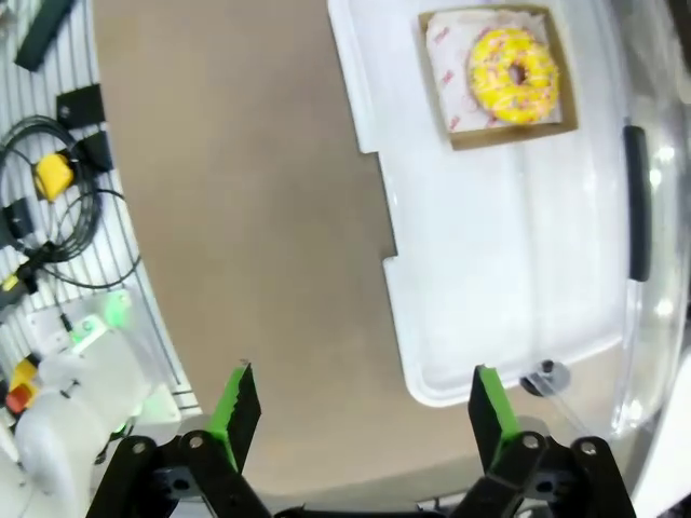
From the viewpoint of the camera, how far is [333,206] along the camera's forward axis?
0.367 metres

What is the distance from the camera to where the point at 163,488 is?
0.087 m

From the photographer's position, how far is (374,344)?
41.1 centimetres

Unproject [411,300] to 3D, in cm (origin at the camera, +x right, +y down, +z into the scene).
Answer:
(6.4, 3.3, 38.2)

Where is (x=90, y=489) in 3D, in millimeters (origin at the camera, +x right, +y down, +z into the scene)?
(-306, 264, 339)

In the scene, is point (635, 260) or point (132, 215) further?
point (132, 215)

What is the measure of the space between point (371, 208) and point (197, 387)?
0.281m

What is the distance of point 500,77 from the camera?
0.997 ft

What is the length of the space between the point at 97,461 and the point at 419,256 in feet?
1.564

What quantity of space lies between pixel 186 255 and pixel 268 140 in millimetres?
140

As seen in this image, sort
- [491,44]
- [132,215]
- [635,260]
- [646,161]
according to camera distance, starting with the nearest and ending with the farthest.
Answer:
1. [646,161]
2. [635,260]
3. [491,44]
4. [132,215]

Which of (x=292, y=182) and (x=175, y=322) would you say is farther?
(x=175, y=322)

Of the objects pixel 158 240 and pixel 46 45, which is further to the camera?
pixel 46 45

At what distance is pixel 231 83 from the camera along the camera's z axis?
1.074ft

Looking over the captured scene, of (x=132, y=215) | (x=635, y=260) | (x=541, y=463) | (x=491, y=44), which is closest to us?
(x=541, y=463)

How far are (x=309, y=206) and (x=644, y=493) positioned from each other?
0.993 m

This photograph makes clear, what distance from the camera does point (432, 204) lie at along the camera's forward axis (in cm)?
36.5

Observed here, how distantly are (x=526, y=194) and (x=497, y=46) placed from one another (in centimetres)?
15.1

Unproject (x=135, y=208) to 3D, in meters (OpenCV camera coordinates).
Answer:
(-0.214, -0.060, 0.354)

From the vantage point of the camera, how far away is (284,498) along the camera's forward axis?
0.479 meters

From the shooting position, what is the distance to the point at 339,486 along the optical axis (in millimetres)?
473

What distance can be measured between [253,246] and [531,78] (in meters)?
0.313

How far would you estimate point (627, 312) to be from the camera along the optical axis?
0.693 ft
